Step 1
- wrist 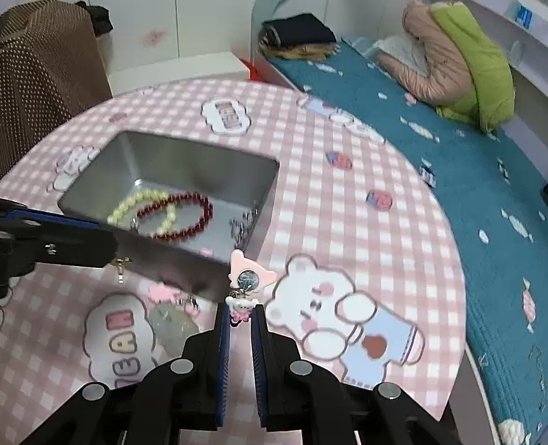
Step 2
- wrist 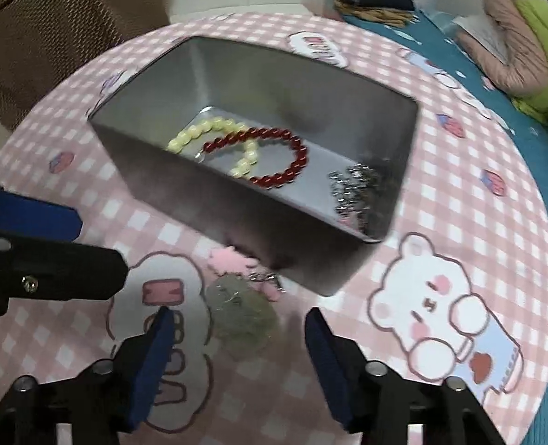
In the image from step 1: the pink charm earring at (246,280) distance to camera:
0.133 m
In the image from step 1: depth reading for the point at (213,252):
0.228 m
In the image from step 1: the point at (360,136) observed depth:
0.354 m
